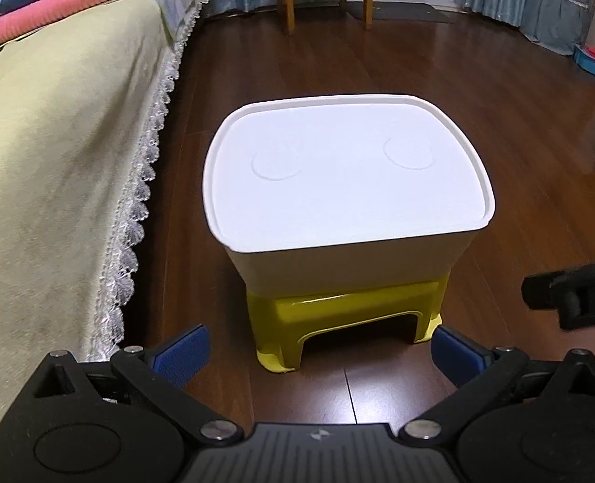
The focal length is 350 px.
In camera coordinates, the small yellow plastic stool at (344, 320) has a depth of 47.4 cm.
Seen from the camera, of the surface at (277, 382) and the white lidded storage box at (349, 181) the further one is the surface at (277, 382).
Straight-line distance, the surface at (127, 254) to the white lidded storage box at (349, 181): 31.0 cm.
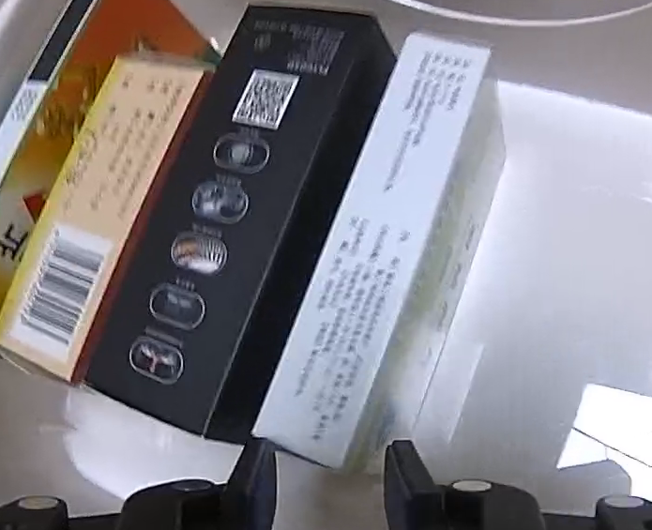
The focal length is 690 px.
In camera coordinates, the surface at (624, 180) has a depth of 23.8 cm.
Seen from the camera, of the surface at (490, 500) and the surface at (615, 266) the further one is the surface at (615, 266).
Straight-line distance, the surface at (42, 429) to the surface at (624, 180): 26.1 cm.
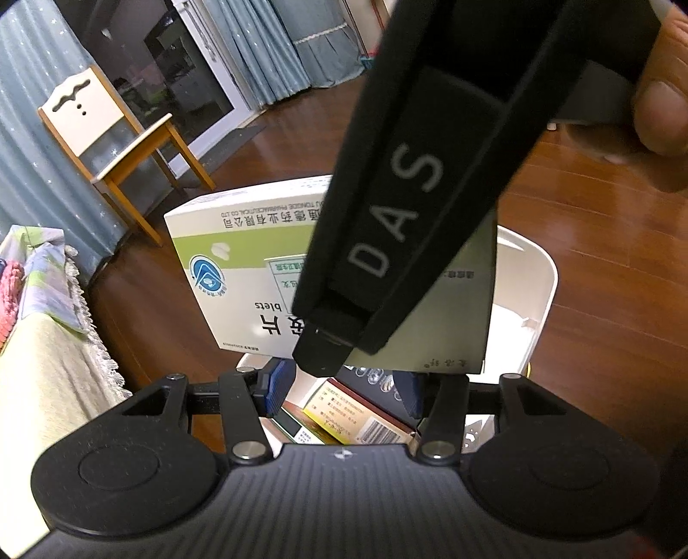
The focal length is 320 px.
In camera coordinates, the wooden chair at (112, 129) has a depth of 118.5 cm.
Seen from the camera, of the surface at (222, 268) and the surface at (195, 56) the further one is the surface at (195, 56).
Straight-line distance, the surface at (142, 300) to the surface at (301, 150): 89.4 cm.
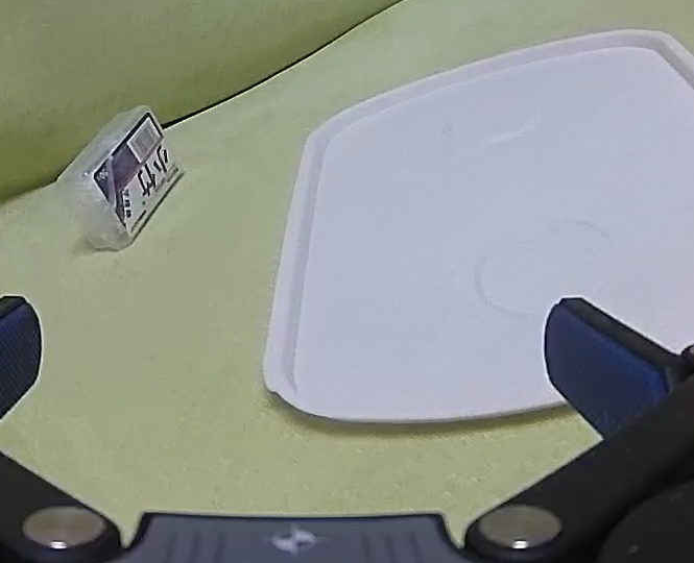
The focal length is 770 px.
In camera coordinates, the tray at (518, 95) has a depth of 43.6 cm.
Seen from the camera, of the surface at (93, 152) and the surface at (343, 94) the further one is the surface at (343, 94).
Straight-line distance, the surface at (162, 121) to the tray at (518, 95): 32.7 cm.
